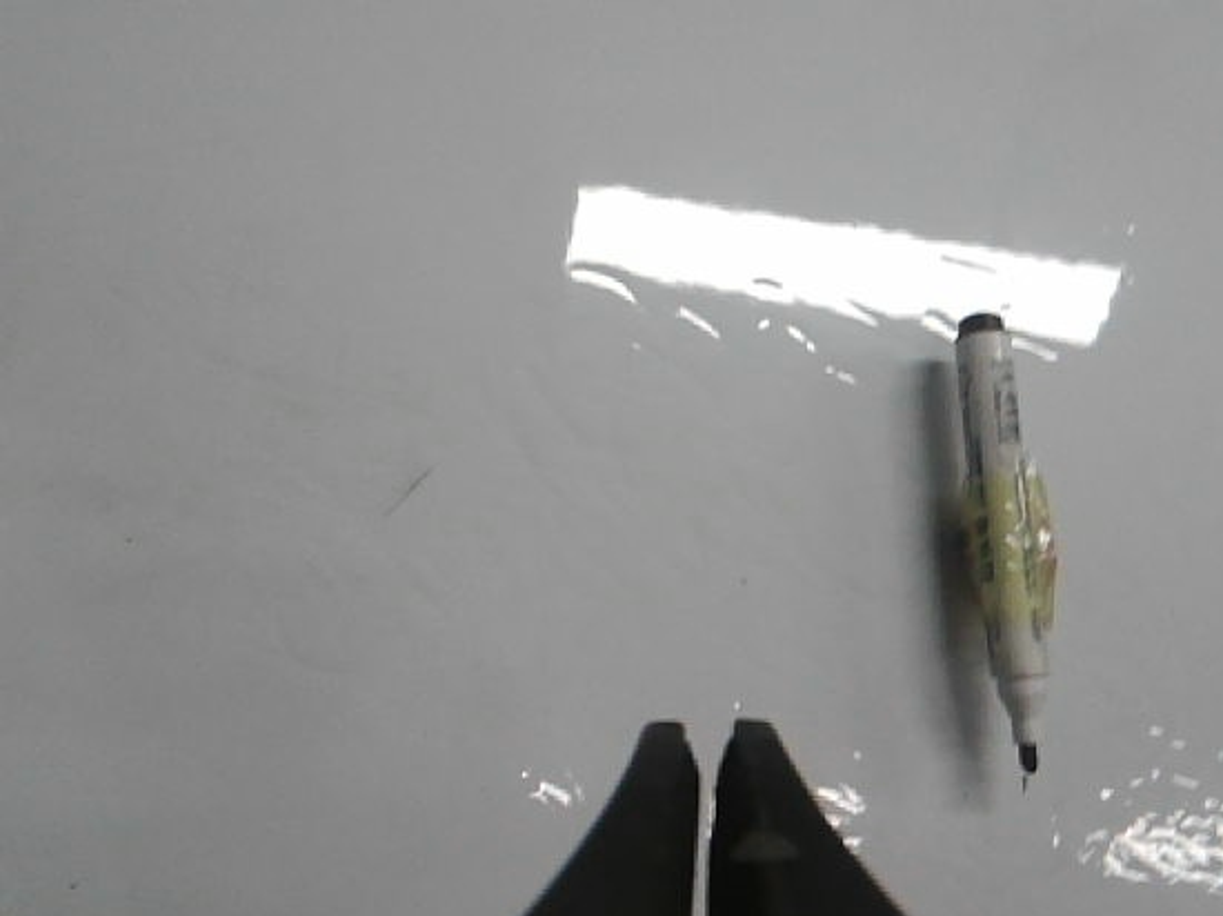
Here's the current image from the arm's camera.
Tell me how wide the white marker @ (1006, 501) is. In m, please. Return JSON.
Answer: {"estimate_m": 0.023}
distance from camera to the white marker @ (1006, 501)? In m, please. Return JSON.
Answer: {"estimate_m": 0.300}
